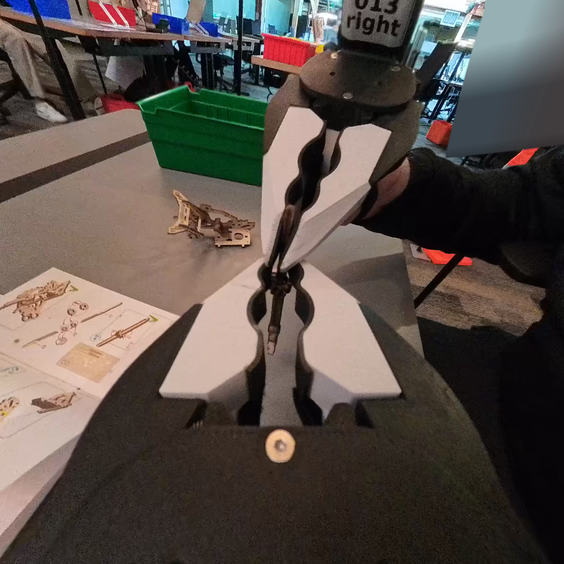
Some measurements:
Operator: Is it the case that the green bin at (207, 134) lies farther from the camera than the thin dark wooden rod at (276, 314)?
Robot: yep
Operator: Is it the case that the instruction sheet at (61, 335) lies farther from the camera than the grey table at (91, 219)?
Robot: nope
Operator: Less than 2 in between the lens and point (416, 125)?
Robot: nope
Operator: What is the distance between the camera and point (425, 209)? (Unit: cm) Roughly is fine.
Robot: Close to 25 cm.
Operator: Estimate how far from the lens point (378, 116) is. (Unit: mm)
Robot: The camera is 143 mm from point (378, 116).
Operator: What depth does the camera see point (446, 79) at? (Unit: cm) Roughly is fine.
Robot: I'd say 473 cm.
